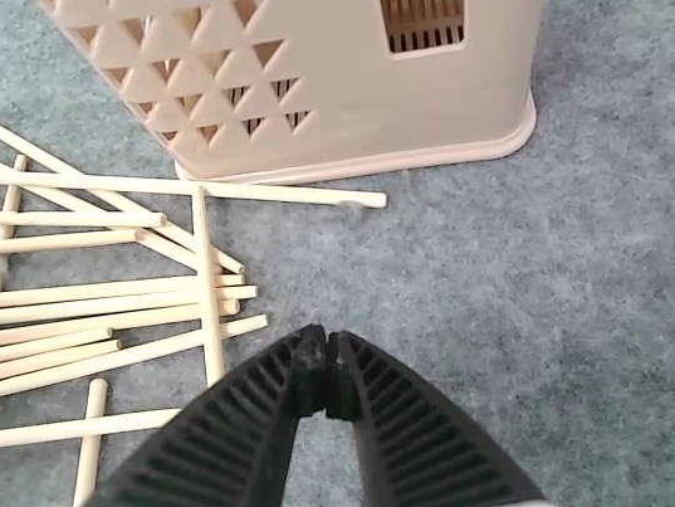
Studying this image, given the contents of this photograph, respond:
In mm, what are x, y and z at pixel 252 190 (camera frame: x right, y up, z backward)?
(-33, 24, -221)

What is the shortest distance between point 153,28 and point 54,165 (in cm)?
11.9

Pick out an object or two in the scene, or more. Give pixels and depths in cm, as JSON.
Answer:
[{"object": "basket", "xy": [336, 63], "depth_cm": 17.2}]

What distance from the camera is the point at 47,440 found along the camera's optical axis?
0.198 meters

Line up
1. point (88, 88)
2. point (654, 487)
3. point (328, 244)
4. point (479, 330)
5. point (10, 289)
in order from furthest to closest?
point (88, 88) > point (10, 289) > point (328, 244) > point (479, 330) > point (654, 487)

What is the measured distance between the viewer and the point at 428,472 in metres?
0.087

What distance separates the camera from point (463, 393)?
17.6cm

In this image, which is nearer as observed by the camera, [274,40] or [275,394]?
[275,394]

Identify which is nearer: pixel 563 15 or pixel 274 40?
pixel 274 40

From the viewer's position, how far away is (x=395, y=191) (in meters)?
0.214

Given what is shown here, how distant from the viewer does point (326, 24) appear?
15.8 cm

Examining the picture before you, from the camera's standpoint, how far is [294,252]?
0.212 metres

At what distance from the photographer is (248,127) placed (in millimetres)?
201

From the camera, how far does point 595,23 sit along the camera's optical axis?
230mm

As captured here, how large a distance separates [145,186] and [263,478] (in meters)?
0.168

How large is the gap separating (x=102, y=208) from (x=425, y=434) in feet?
0.621

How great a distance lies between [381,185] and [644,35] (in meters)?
0.123

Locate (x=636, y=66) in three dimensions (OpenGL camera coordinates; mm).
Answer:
(117, 73, -216)
